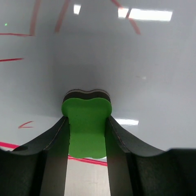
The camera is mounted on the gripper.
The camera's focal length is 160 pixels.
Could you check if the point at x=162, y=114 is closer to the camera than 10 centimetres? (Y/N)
N
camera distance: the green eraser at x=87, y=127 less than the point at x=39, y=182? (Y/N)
N
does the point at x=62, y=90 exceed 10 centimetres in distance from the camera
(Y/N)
Y
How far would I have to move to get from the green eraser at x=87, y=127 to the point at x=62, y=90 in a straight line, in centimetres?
3.9 centimetres
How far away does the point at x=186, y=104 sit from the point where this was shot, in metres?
0.153 metres
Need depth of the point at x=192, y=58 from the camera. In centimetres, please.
13.1 centimetres
